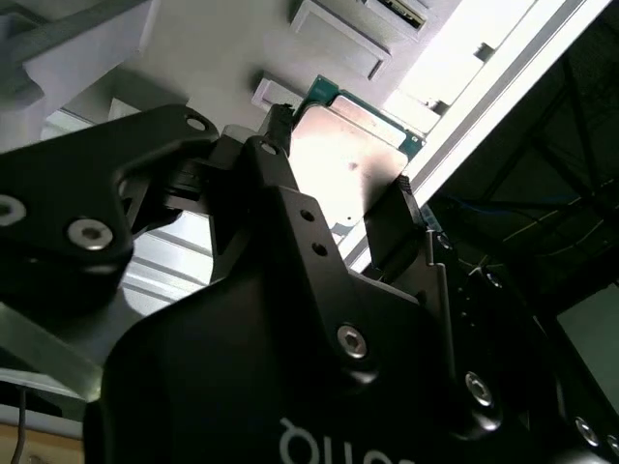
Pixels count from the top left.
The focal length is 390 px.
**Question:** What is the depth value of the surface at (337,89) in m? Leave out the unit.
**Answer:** 0.131

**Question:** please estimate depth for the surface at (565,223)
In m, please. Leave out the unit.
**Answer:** 1.327

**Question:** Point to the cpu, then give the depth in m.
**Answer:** (348,159), 0.143 m

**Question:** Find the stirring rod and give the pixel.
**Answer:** can't see any stirring rod

